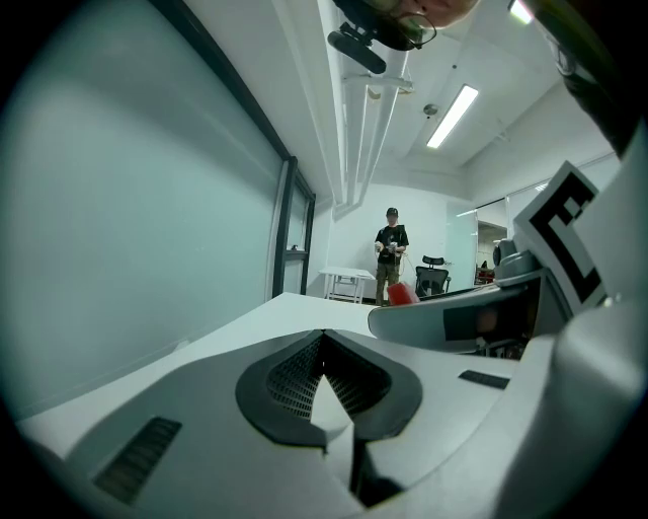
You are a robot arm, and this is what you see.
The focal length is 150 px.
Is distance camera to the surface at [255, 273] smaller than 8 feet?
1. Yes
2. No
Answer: 1
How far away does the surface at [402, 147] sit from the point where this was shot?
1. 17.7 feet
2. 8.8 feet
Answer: 2
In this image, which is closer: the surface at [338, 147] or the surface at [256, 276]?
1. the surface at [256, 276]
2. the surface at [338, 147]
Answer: 1
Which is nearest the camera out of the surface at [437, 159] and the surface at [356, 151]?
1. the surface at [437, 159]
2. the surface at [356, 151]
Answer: 2
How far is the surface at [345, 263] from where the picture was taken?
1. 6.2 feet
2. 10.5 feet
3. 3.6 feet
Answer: 2
